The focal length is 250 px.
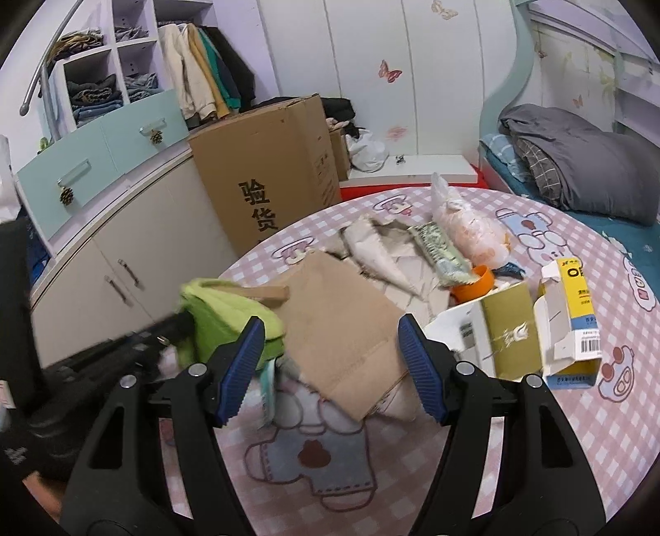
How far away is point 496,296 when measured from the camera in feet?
0.34

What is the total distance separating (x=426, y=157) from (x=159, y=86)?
137.5 cm

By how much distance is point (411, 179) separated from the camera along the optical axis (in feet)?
3.63

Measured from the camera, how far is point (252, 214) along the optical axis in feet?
3.03

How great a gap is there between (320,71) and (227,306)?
1.37 meters

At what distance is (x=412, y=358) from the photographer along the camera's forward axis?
0.312 ft

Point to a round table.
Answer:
(413, 487)

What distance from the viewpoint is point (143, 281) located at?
63.4cm

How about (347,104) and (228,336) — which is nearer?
(228,336)

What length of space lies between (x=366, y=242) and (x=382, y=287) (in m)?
0.03

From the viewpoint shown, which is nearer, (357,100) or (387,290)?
(387,290)

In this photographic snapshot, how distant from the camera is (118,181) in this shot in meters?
0.60

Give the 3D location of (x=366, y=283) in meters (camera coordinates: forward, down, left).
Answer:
(0.161, 0.019, -0.022)

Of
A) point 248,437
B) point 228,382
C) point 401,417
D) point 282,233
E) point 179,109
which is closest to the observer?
point 228,382

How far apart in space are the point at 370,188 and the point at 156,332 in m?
1.12

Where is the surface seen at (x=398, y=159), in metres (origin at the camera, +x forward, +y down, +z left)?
(1.276, -0.507, -0.357)

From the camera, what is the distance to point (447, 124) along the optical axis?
1.15 metres

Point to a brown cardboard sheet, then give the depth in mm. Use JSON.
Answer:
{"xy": [342, 326], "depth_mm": 151}

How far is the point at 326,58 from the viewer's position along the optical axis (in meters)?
1.04
